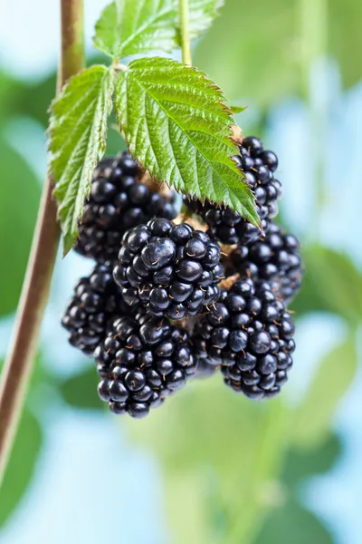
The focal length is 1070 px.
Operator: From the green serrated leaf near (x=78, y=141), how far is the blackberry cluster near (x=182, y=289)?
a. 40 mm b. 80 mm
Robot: a.
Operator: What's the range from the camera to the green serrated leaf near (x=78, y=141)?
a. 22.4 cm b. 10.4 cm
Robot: a.
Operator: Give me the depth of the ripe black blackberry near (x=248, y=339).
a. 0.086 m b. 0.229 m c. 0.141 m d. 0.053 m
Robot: b.
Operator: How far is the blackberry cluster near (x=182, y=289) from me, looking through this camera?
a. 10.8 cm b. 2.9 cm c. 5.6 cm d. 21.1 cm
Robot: d.
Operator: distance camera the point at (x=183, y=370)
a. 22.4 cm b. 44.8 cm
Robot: a.
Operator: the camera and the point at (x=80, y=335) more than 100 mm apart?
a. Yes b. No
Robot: a.
